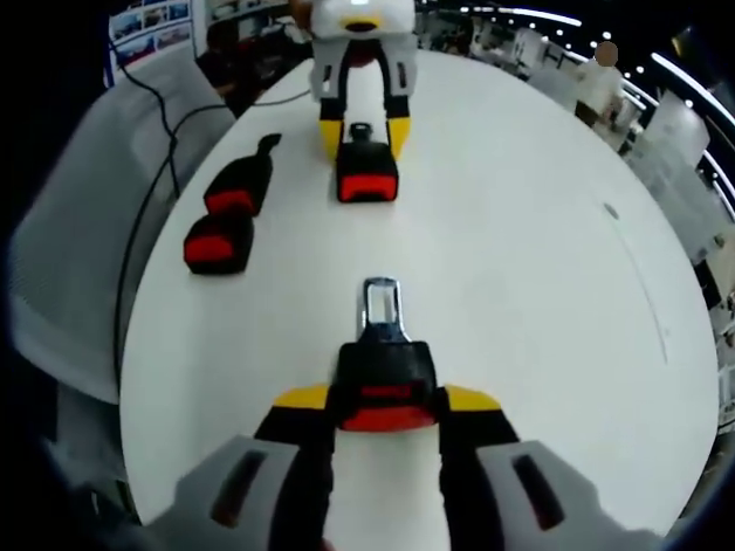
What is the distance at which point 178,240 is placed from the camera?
17.7 cm

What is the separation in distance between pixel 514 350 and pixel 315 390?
12.7cm

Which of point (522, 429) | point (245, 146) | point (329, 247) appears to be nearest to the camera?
point (522, 429)

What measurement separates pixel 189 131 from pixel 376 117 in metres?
0.27

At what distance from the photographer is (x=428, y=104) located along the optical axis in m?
0.35

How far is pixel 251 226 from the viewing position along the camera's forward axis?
17.0cm

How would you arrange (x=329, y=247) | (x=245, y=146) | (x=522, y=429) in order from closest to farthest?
(x=522, y=429) → (x=329, y=247) → (x=245, y=146)

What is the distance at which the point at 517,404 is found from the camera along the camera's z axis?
0.12 m

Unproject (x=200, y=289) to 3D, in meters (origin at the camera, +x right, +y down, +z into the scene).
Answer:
(-0.124, 0.010, 0.154)

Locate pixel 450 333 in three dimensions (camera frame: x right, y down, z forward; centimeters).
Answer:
(5.1, 3.6, 14.5)

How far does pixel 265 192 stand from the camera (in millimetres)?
196

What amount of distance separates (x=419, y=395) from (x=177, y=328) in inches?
6.54

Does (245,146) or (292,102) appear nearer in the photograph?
(245,146)

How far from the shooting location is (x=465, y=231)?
0.19m

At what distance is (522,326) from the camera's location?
0.482 feet

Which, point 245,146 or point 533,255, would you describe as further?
point 245,146

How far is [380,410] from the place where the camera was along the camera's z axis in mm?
102

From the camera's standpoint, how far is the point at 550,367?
13.0cm

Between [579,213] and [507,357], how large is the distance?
245mm

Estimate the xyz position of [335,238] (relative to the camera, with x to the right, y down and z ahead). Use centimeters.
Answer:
(-2.4, -2.8, 18.0)

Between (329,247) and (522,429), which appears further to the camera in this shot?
(329,247)

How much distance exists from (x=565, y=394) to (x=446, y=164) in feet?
0.81

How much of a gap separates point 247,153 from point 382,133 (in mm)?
167
